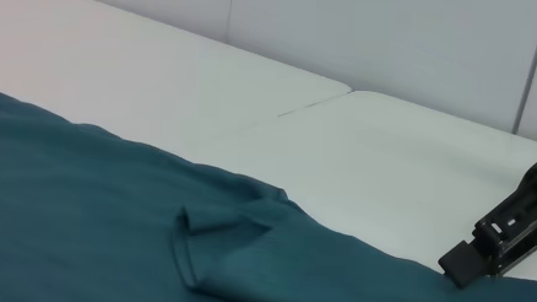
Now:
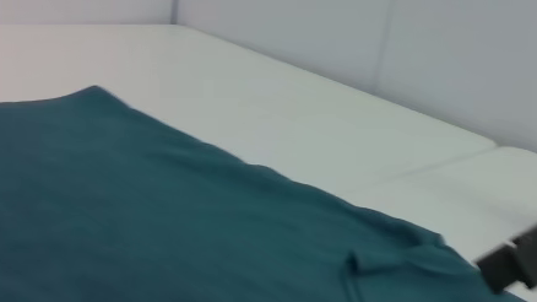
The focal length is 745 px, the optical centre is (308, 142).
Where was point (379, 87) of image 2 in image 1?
[231, 36]
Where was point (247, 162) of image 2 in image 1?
[70, 121]
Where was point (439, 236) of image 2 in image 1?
[281, 191]
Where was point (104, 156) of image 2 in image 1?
out of view
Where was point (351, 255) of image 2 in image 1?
[182, 212]
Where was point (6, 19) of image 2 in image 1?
out of view
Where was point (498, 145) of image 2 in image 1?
[352, 89]
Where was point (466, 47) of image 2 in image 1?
out of view
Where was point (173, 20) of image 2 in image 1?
out of view
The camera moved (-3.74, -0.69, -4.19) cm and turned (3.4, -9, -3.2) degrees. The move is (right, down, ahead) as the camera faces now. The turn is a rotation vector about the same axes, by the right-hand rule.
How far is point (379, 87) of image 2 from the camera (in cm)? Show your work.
Match in image 1: (231, 36)
Lens distortion: small
Corrected for the turn = (231, 36) rotated by (-3.4, 9, 3.2) degrees = (353, 80)
Parallax in x = 353 - 379 = -26 px
Pixels from centre = 353 - 308 = 45 px
Depth = (focal length * move right - pixels from centre * move ahead) / parallax = (745 * (-3.74) - 45 * (-4.19)) / (-26) = (-2786.3 - (-188.55)) / (-26) = -2597.75 / (-26) = 99.9 cm
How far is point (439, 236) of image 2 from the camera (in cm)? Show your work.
Match in image 1: (281, 191)
Lens distortion: small
Corrected for the turn = (281, 191) rotated by (-3.4, 9, 3.2) degrees = (395, 238)
Parallax in x = 395 - 439 = -44 px
Pixels from centre = 395 - 308 = 87 px
Depth = (focal length * move right - pixels from centre * move ahead) / parallax = (745 * (-3.74) - 87 * (-4.19)) / (-44) = (-2786.3 - (-364.53)) / (-44) = -2421.77 / (-44) = 55.0 cm
